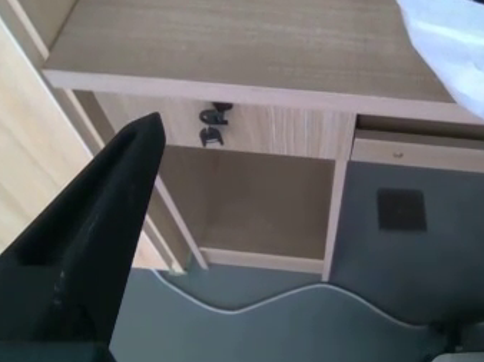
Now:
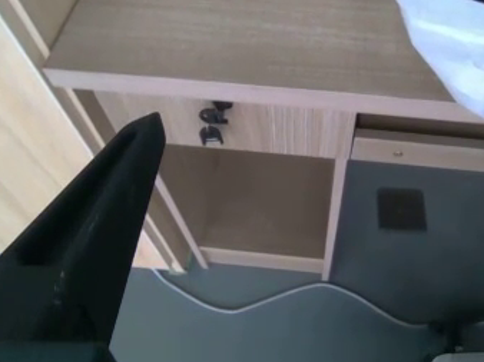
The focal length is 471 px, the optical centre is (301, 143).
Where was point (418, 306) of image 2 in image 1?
[418, 307]
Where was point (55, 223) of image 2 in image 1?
on the gripper
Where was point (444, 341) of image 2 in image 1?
[444, 341]
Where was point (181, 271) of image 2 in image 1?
[180, 271]
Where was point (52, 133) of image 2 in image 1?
[51, 134]
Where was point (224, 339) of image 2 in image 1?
[224, 340]
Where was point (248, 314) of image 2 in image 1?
[248, 314]
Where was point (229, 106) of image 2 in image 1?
[229, 107]
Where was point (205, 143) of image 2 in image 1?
[205, 144]
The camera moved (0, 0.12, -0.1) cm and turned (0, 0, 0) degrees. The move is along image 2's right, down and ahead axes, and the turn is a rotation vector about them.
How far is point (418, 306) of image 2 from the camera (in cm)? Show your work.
Same point in image 1: (418, 307)
Lens distortion: small
Without the rotation = (418, 307) rotated by (0, 0, 0) degrees = (418, 307)
Disparity in y = 307 - 306 = 1 px, too small to triangulate
Estimated depth ~ 107.2 cm
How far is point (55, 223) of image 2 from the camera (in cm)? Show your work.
Same point in image 1: it moves with the camera, so can't triangulate
Estimated depth ~ 9.1 cm
